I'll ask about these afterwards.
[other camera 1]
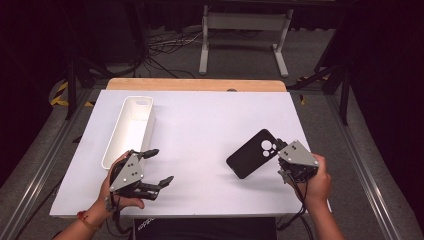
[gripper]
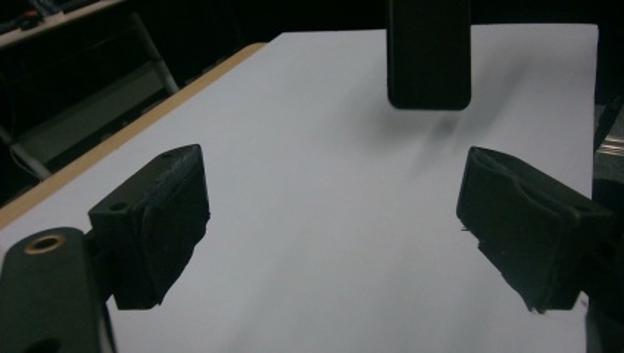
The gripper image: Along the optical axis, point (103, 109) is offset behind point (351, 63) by 111.7 cm.
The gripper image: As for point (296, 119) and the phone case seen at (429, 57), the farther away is point (296, 119).
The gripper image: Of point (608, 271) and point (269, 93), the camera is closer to point (608, 271).
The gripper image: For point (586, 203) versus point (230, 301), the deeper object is point (230, 301).
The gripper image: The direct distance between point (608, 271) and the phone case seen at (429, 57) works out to 21.7 cm.
